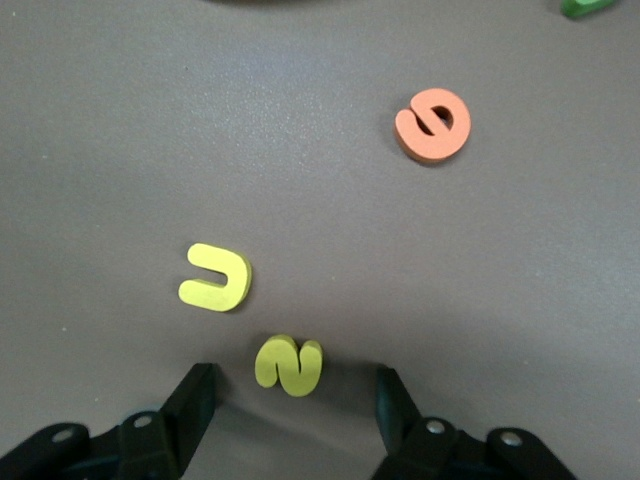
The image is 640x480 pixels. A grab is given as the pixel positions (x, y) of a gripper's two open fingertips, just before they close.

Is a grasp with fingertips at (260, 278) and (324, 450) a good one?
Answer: No

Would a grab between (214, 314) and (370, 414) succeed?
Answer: No

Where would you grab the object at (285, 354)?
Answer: [[277, 414], [302, 309]]

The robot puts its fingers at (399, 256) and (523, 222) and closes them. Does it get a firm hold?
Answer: No

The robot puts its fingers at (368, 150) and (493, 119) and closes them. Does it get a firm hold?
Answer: Yes

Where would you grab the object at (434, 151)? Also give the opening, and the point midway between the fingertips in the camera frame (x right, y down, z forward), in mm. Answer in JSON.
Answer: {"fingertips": [[382, 87], [478, 171]], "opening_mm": 48, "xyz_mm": [41, -43, 147]}

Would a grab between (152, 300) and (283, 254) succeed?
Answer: Yes

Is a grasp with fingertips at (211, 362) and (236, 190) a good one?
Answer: Yes

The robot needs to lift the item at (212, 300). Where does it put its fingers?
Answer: [[160, 262], [279, 292]]

